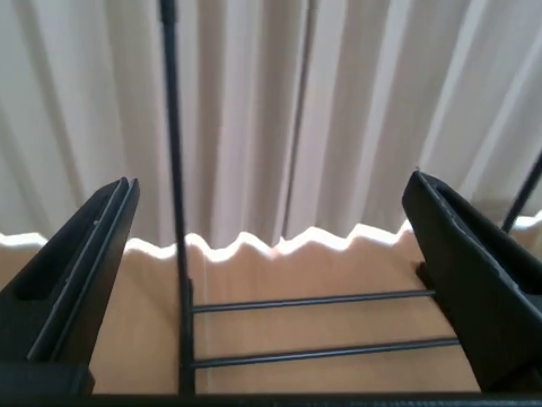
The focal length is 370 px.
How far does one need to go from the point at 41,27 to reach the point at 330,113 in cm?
76.1

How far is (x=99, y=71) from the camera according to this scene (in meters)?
0.895

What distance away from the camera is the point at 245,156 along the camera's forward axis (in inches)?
43.76

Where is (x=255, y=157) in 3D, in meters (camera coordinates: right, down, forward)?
(-0.049, -0.139, 1.122)

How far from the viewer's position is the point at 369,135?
3.706 feet

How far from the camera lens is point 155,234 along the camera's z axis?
119.2 cm

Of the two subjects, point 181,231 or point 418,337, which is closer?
point 181,231

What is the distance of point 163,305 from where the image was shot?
1.050m

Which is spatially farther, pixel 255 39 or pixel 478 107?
pixel 478 107

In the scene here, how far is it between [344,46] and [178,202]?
0.618 metres

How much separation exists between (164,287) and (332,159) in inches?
25.51

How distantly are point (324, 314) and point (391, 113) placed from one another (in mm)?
629

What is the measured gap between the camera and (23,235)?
1176 millimetres

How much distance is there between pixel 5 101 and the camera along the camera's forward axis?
2.959ft

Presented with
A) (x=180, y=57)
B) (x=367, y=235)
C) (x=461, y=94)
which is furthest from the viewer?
(x=367, y=235)

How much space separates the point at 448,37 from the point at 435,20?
5.8cm

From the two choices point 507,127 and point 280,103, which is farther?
point 507,127

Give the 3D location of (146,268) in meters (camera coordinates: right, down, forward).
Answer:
(-0.399, 0.206, 1.159)

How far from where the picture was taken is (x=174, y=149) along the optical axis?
65.6 centimetres

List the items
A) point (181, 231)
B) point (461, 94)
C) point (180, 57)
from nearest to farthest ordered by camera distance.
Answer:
point (181, 231)
point (180, 57)
point (461, 94)

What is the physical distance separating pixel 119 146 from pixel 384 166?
830 millimetres

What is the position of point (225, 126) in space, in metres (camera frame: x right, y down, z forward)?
(-0.127, -0.213, 1.011)

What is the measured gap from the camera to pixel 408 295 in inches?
45.13
